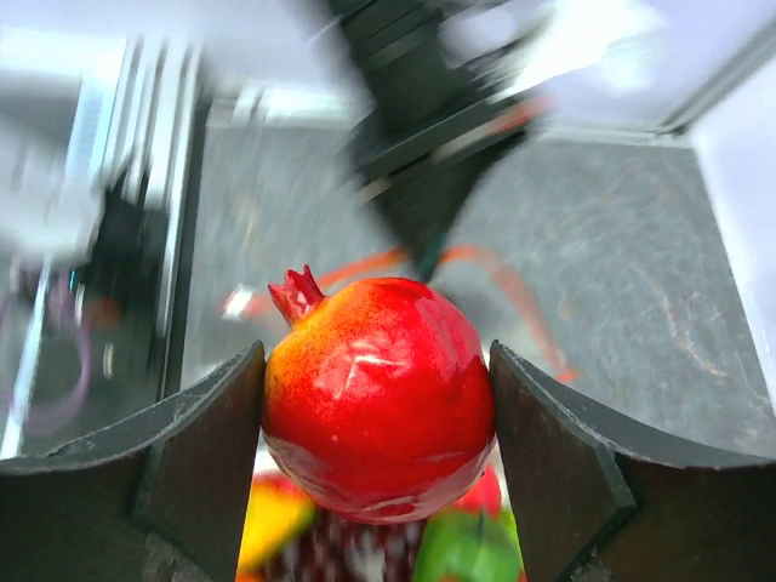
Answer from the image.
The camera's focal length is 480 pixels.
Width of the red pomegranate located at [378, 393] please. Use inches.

2.5 inches.

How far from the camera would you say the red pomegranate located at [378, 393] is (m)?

0.117 meters.

